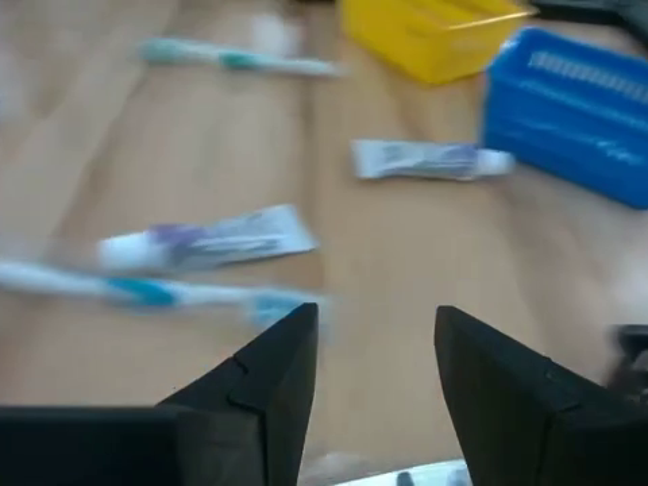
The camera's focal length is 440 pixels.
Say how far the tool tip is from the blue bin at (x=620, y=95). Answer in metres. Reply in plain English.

The blue bin at (x=620, y=95) is located 0.339 m from the end effector's fingertips.

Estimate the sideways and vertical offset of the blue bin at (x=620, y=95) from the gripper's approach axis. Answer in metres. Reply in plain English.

To line the gripper up with the blue bin at (x=620, y=95) in its own frame, it should move 0.205 m to the right and 0.045 m up.

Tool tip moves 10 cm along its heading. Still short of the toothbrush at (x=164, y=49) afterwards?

yes

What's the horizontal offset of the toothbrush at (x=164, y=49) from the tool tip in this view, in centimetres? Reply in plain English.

Lining my fingers up with the toothbrush at (x=164, y=49) takes a sideways move of 15.9 cm to the left.

